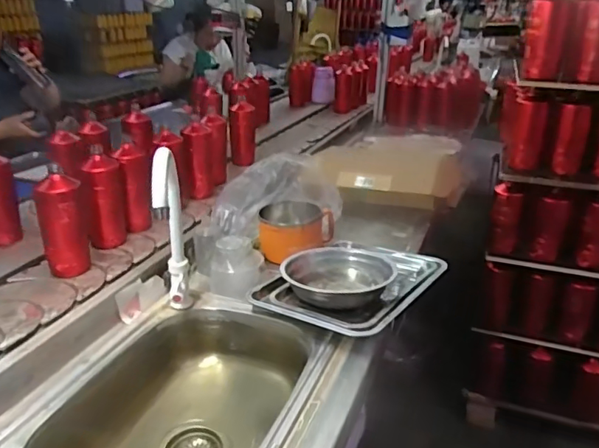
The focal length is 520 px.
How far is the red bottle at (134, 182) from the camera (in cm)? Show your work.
Opposite edges: (127, 142), (144, 231)
Real size ≈ 19.9 cm
Apparent size = √((144 − 127)² + (231 − 142)²) = 91 px
Depth = focal length × real size / apparent size = 520 × 19.9 / 91 = 113.7 cm
